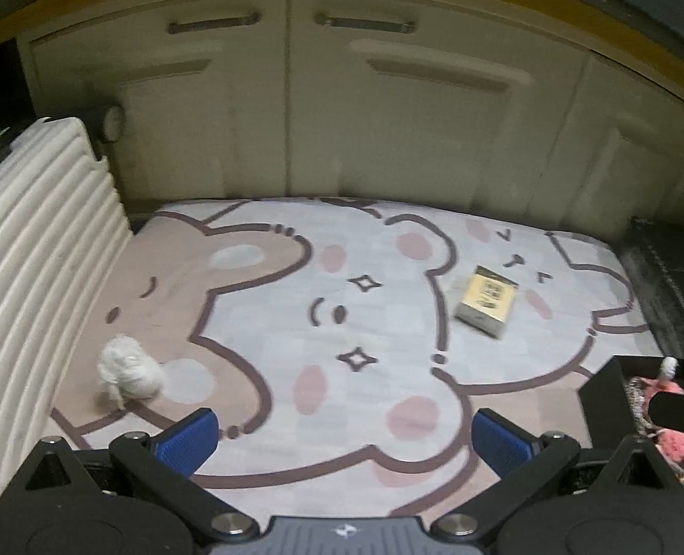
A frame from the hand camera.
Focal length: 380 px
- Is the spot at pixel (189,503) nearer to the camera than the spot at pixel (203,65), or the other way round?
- The spot at pixel (189,503) is closest.
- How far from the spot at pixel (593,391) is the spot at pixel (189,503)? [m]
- About 0.386 m, straight-line.
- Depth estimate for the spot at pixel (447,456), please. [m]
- Depth: 0.297 m.
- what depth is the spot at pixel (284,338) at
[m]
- It's roughly 0.371 m from the lens.
